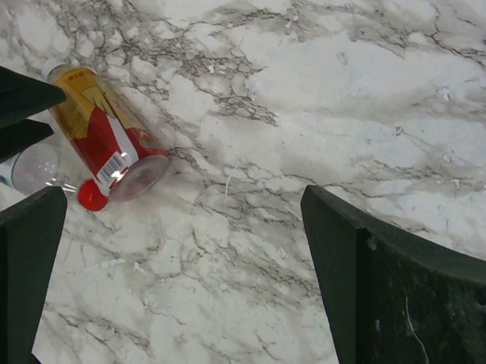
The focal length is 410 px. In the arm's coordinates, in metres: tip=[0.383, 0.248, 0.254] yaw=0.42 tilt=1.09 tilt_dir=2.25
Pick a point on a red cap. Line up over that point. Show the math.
Red cap: at (93, 200)
Spot straight below the gripper: (308, 199)
Error right in the image ≈ -0.207 m
Error up in the image ≈ 0.002 m
Image right, in the arm's axes = (cos(yaw), sin(yaw)) = (cos(0.42), sin(0.42)) = (0.913, 0.408)
Image up, in the arm's axes = (-sin(yaw), cos(yaw)) = (-0.408, 0.913)
Move = error right × image right + error up × image up = -0.207 × (0.913, 0.408) + 0.002 × (-0.408, 0.913) = (-0.190, -0.083) m
Target = tip + move = (0.383, 0.248) + (-0.190, -0.083) = (0.193, 0.165) m
Length of the move = √((-0.190)² + (-0.083)²) = 0.207 m
Lined up already (within 0.02 m)? 0.207 ≥ 0.02, so no
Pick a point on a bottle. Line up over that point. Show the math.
Bottle: at (123, 155)
Spot straight below the gripper: (308, 199)
Error right in the image ≈ -0.151 m
Error up in the image ≈ 0.042 m
Image right, in the arm's axes = (cos(yaw), sin(yaw)) = (cos(0.42), sin(0.42)) = (0.913, 0.408)
Image up, in the arm's axes = (-sin(yaw), cos(yaw)) = (-0.408, 0.913)
Move = error right × image right + error up × image up = -0.151 × (0.913, 0.408) + 0.042 × (-0.408, 0.913) = (-0.155, -0.023) m
Target = tip + move = (0.383, 0.248) + (-0.155, -0.023) = (0.228, 0.225) m
Length of the move = √((-0.155)² + (-0.023)²) = 0.157 m
Lined up already (within 0.02 m)? 0.157 ≥ 0.02, so no
